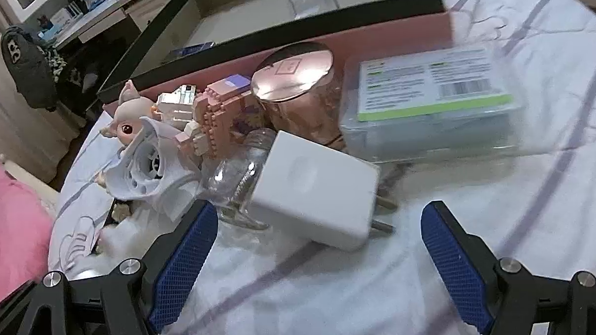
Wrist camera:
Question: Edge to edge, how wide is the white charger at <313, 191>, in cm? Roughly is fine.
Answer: Something like 5cm.

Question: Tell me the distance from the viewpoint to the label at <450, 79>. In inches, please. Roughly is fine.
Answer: It's 5in away.

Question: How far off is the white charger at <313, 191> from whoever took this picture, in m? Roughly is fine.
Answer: Roughly 0.12m from the viewpoint.

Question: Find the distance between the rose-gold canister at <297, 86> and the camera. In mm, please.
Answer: Approximately 144mm.

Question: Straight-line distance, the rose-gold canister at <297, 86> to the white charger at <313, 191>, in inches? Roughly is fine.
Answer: I get 2in.

